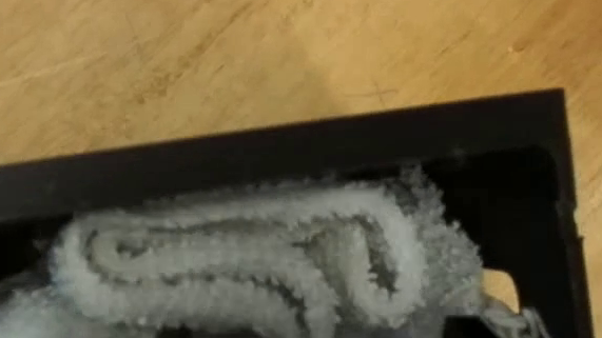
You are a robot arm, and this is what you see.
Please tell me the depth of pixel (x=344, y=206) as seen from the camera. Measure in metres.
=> 0.168m
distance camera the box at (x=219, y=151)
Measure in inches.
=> 5.7in
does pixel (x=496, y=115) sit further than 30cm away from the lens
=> no
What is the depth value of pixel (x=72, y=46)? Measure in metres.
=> 0.273m
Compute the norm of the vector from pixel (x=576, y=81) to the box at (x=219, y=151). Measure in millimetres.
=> 209mm
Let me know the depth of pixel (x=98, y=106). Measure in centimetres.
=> 27.3cm
